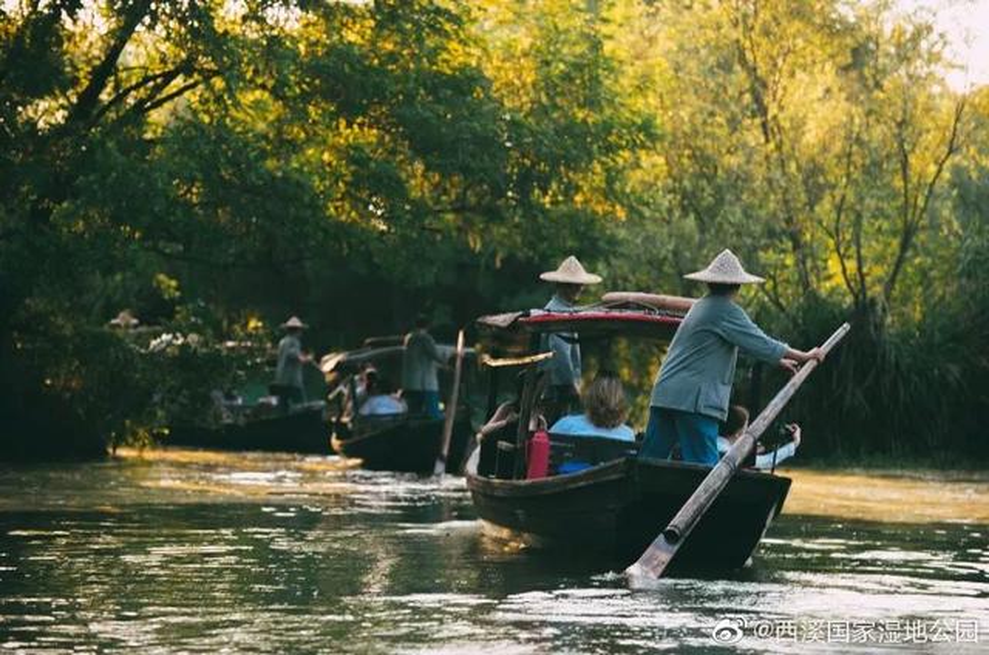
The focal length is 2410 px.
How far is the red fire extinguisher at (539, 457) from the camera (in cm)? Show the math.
Edges: (540, 429), (537, 479)
Real span ≈ 31.6 cm
Span in pixels = √((540 − 537)² + (479 − 429)²) = 50 px
Depth = focal length × real span / span in pixels = 2410 × 31.6 / 50 = 1523.1 cm
